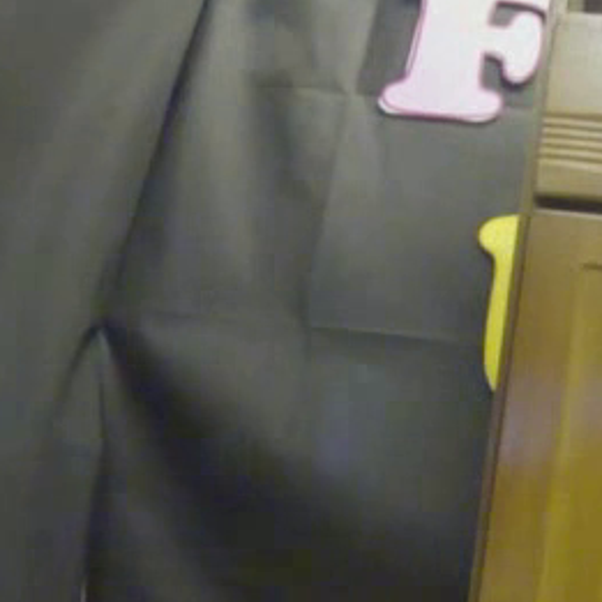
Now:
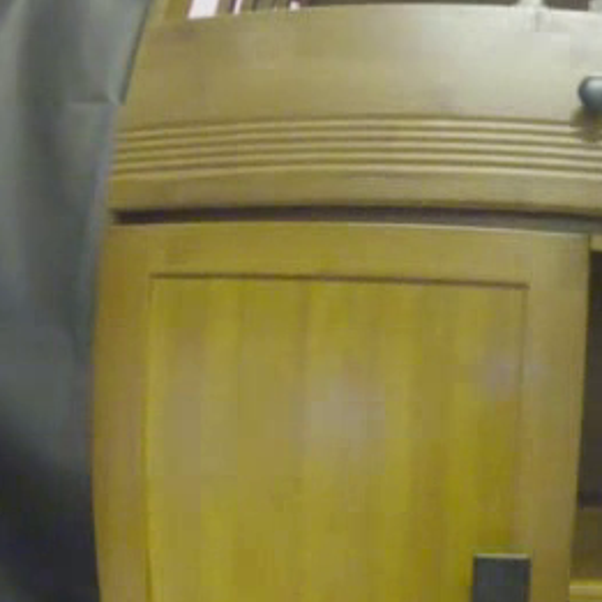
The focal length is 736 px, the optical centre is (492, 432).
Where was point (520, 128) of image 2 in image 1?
out of view
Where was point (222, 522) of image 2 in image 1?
out of view
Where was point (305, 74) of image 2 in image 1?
out of view
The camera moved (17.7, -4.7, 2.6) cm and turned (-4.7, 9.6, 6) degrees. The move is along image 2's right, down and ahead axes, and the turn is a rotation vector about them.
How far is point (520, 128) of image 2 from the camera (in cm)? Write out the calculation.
Match in image 1: out of view, so can't triangulate
Depth by eye ≈ 40.8 cm
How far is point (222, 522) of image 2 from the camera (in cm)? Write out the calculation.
Match in image 1: out of view, so can't triangulate
Depth by eye ≈ 43.2 cm
